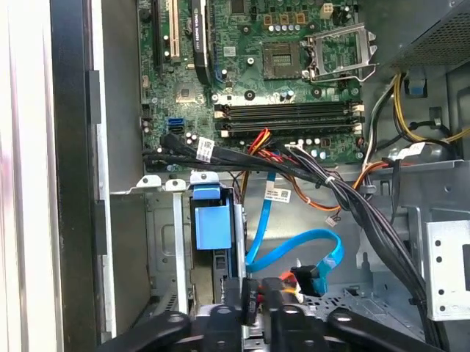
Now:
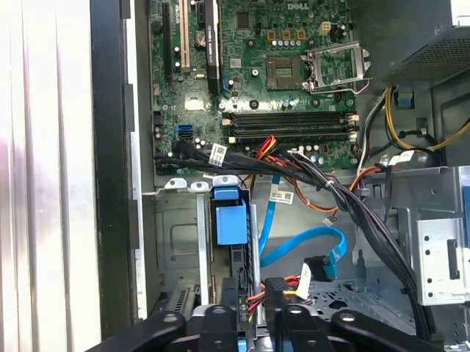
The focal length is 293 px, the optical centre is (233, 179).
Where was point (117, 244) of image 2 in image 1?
[81, 250]
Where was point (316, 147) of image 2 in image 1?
[317, 141]
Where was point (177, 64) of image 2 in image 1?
[166, 53]
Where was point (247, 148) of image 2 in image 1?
[241, 142]
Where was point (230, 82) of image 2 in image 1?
[224, 72]
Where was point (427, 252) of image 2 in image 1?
[439, 259]
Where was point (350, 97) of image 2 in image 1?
[355, 86]
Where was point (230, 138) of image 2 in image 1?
[222, 132]
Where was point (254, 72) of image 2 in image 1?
[249, 61]
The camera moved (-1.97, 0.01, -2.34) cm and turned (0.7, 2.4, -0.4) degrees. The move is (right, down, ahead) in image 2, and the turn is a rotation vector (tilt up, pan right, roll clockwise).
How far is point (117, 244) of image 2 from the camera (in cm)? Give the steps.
Match in image 1: (81, 250)
Lens distortion: small
Corrected for the turn = (81, 250) rotated by (-0.7, -2.4, 0.4) degrees = (64, 254)
Disparity in x = 64 − 117 = -53 px
Pixels from centre = 64 − 233 = -169 px
Depth = (focal length × move right − pixels from centre × move ahead) ÷ disparity = (293 × (-1.97) − (-169) × (-2.34)) ÷ (-53) = (-577.21 − 395.46) ÷ (-53) = -972.67 ÷ (-53) = 18.4 cm
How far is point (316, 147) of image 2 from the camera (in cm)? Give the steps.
Match in image 1: (317, 141)
Lens distortion: small
Corrected for the turn = (317, 141) rotated by (-0.7, -2.4, 0.4) degrees = (304, 146)
Disparity in x = 304 − 316 = -12 px
Pixels from centre = 304 − 233 = 71 px
Depth = (focal length × move right − pixels from centre × move ahead) ÷ disparity = (293 × (-1.97) − 71 × (-2.34)) ÷ (-12) = (-577.21 − (-166.14)) ÷ (-12) = -411.07 ÷ (-12) = 34.3 cm
